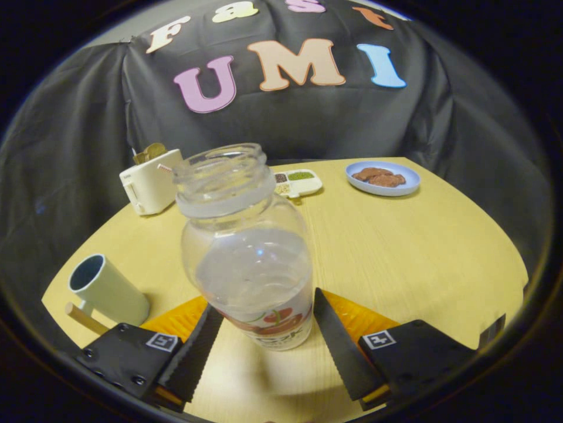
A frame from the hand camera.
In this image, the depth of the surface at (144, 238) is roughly 35 centimeters.
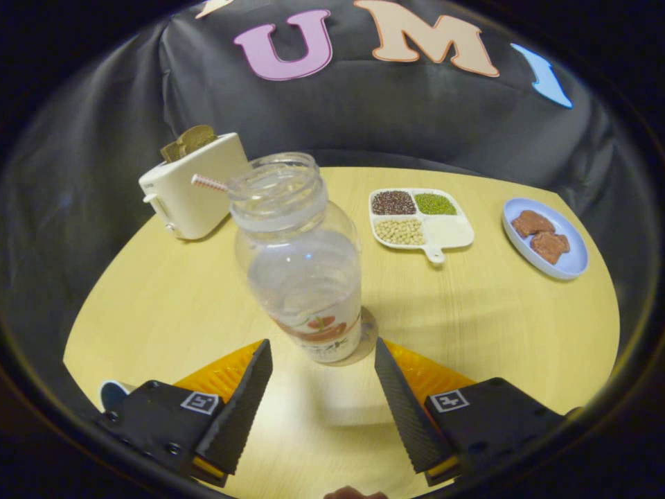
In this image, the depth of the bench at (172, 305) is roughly 27 centimeters.
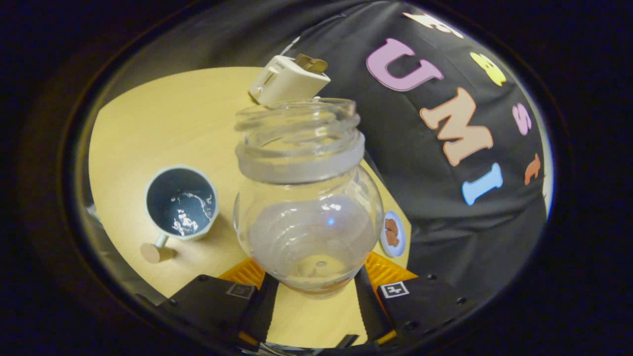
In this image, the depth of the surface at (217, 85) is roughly 31 centimeters.
